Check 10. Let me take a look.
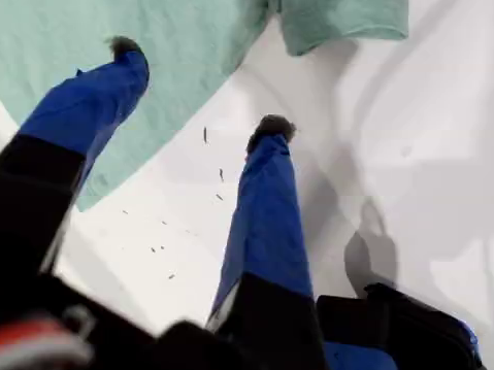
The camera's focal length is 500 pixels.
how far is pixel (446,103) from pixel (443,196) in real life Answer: ~57 mm
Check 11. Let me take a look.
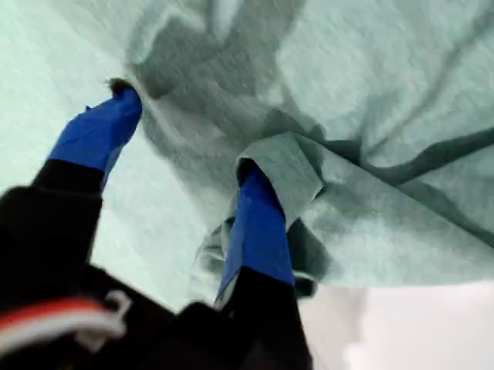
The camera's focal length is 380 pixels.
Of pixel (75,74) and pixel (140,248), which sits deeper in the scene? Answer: pixel (140,248)
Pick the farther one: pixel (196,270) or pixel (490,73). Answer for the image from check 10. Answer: pixel (196,270)
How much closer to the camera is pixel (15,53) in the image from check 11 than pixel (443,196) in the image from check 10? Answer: 114 mm
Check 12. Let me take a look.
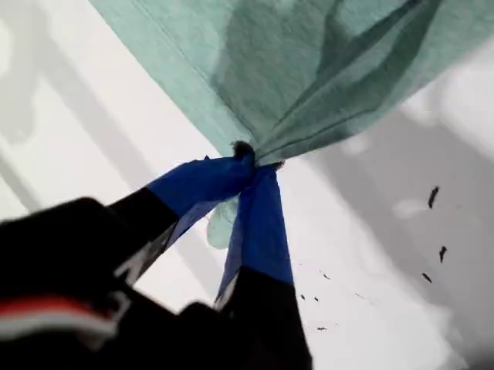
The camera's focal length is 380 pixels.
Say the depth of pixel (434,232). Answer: ~190 mm
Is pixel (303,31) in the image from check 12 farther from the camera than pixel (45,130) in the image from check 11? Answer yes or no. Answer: no
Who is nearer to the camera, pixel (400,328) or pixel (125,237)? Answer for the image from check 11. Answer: pixel (400,328)
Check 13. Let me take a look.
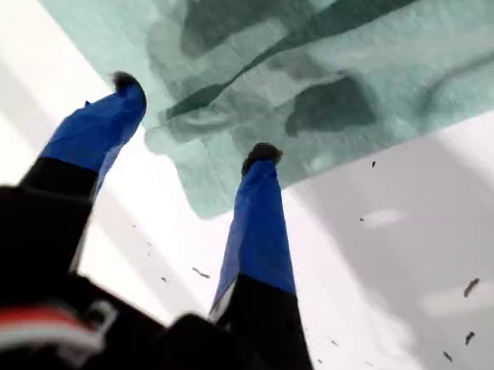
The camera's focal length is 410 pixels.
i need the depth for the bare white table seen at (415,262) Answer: ~189 mm
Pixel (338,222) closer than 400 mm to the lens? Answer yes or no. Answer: yes
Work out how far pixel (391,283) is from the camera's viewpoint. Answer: ~202 mm
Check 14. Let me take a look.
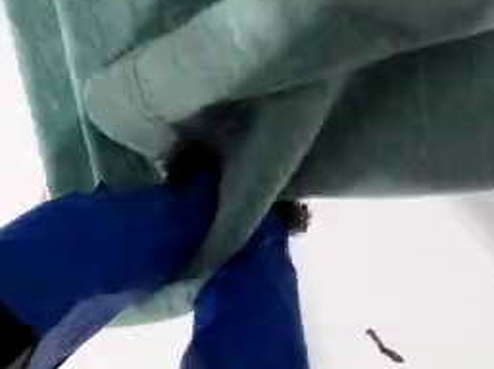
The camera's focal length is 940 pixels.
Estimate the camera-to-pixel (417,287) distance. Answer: ~221 mm
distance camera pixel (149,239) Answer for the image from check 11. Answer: ~246 mm
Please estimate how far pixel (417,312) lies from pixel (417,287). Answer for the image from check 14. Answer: ~7 mm
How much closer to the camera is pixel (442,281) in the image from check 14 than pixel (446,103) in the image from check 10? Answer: 67 mm
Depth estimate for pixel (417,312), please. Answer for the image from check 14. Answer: ~223 mm
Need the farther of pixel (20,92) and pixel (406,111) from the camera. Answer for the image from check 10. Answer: pixel (20,92)
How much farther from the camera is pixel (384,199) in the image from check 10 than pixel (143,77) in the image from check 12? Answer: 94 mm
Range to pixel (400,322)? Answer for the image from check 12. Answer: ~230 mm
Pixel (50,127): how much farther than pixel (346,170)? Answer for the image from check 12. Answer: ~90 mm
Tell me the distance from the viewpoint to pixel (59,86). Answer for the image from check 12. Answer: ~256 mm
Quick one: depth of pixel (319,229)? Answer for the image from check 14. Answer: ~227 mm
